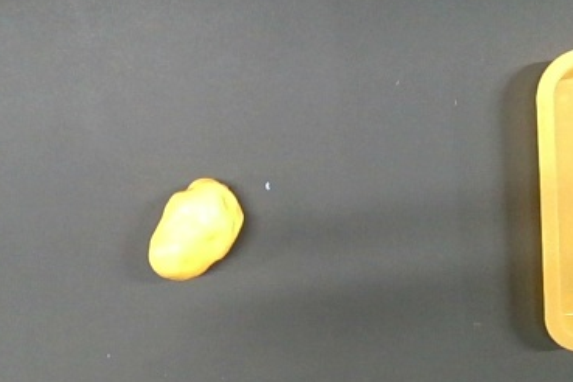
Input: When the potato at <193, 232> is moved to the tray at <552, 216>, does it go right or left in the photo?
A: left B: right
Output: B
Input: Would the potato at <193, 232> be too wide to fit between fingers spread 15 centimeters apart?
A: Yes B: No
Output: B
